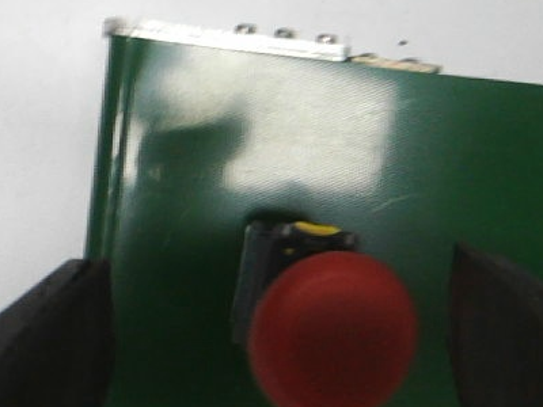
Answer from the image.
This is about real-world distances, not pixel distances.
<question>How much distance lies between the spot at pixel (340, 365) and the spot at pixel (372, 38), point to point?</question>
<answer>16.7cm.</answer>
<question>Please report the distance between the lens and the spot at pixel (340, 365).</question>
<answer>16.3cm.</answer>
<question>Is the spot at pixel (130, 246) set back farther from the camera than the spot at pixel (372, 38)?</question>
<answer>No.</answer>
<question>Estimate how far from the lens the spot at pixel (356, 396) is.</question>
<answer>16.3cm.</answer>
